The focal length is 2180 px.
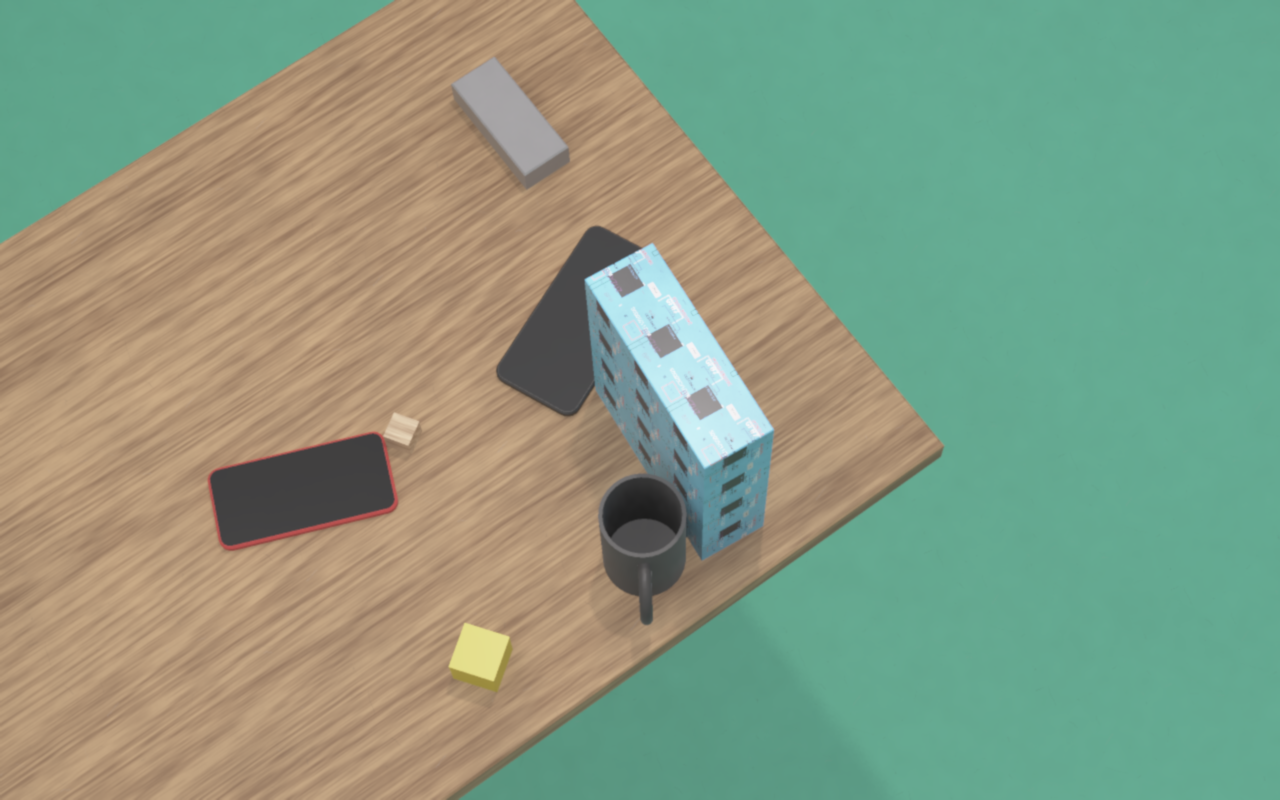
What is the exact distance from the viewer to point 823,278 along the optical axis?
2.574m

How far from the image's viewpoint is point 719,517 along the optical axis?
64.38 inches

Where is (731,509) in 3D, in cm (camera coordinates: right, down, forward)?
(6.9, 8.2, 163.4)

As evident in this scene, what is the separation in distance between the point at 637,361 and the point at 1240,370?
120.3 centimetres

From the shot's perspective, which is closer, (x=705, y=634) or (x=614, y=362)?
(x=614, y=362)

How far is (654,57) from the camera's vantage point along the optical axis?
2.687 m

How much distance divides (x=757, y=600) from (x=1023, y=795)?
357mm

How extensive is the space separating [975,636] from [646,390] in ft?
3.162

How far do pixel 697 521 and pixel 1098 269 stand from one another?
1083 millimetres

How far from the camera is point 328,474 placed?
1737mm

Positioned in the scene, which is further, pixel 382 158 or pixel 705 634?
pixel 705 634

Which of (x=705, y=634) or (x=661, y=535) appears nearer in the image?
(x=661, y=535)

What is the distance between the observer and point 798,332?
1783mm

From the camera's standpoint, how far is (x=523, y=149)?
1817 mm

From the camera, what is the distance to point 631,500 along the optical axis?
1.676 meters

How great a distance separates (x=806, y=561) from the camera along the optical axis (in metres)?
2.448

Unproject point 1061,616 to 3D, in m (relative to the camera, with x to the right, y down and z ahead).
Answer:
(0.468, 0.240, 2.420)

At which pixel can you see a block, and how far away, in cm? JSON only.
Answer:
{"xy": [402, 433], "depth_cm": 173.4}
